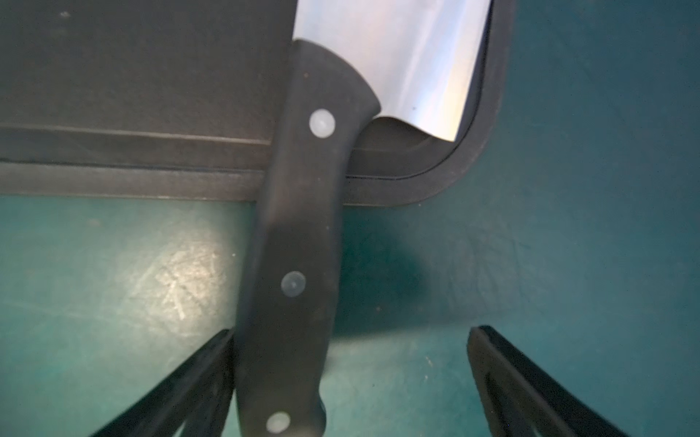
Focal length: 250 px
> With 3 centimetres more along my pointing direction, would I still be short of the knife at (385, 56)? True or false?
true
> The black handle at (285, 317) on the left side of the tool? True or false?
true
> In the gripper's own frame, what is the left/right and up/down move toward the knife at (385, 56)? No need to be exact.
1 centimetre right, 10 centimetres up
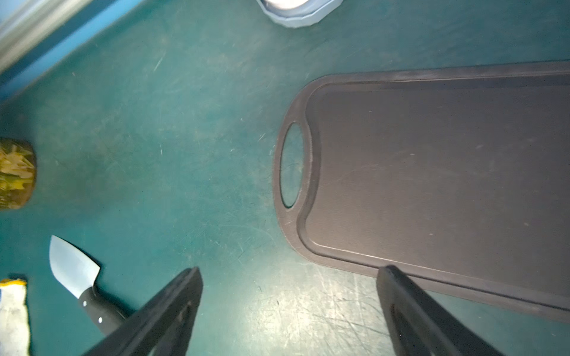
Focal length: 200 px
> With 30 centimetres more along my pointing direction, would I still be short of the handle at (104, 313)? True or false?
false
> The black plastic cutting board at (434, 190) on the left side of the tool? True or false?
false
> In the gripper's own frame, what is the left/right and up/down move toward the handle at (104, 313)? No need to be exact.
28 centimetres left, 23 centimetres down
